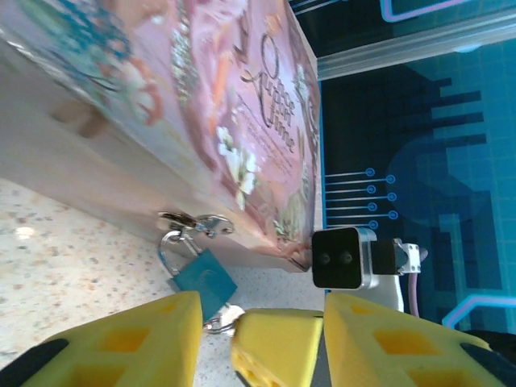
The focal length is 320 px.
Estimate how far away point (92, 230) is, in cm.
16.6
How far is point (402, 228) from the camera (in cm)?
62.0
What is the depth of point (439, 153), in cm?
61.3
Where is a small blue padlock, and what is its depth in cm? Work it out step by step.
Position in the image: (203, 276)
Endpoints: (179, 290), (214, 256)
Span in pixels = √((214 − 179)² + (290 − 256)²) = 49 px
Physical span ≈ 2.3 cm
Depth = focal length × physical span ÷ span in pixels = 320 × 2.3 ÷ 49 = 15.0 cm
